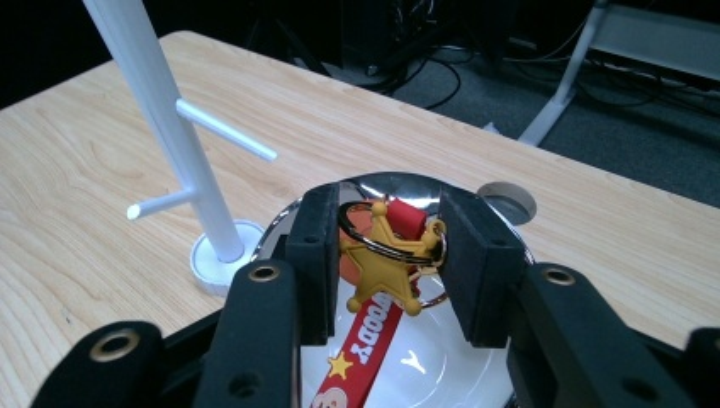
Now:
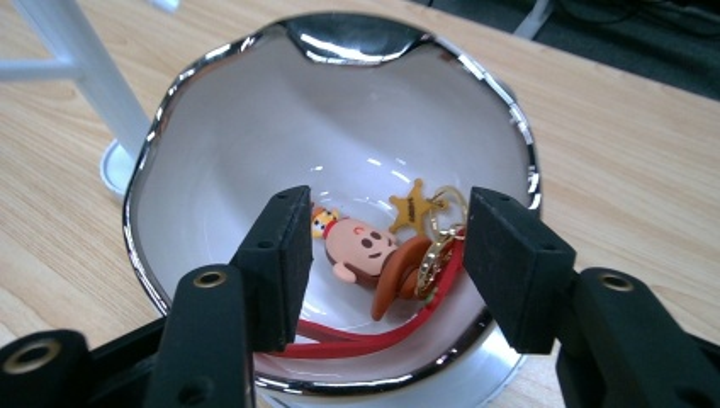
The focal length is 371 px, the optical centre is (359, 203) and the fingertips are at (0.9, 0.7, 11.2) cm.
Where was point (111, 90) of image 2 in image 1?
[213, 205]
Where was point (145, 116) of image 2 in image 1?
[231, 219]
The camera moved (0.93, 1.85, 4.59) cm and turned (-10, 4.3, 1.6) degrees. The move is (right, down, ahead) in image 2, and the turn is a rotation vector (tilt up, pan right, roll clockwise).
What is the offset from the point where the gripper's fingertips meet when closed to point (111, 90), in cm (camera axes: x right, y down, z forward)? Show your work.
Same point in image 1: (213, 205)
Lens distortion: small
Without the rotation = (213, 205) rotated by (10, -4.3, -1.6) degrees = (177, 143)
Disparity in x = 177 - 111 = 66 px
Pixels from centre = 177 - 359 = -182 px
Depth = (focal length * move right - pixels from centre * move ahead) / disparity = (371 * 0.93 - (-182) * 4.59) / 66 = (345.03 - (-835.38)) / 66 = 1180.41 / 66 = 17.9 cm
Right of the camera = (x - centre x) * depth / focal length = (111 - 359) * 17.9 / 371 = -12.0 cm
Down from the camera = (y - centre y) * depth / focal length = (90 - 203) * 17.9 / 371 = -5.5 cm
Offset = (right, down, depth) - fingertips = (-12.0, -5.5, 17.9) - (0.9, 0.7, 11.2) = (-12.9, -6.2, 6.7) cm
Between the fingers? no
